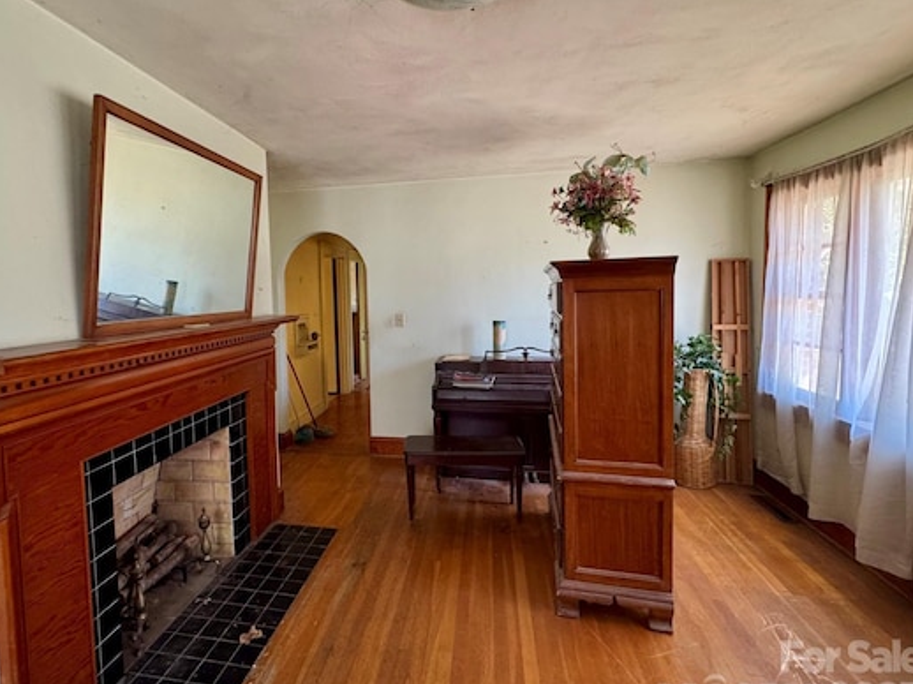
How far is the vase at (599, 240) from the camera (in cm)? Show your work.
Edges: (598, 224), (598, 260)
Physical size ≈ 15.9 cm
Apparent size = 260 − 224 = 36 px
Focal length ≈ 450 px
Depth = focal length × physical size / apparent size = 450 × 15.9 / 36 = 198.8 cm
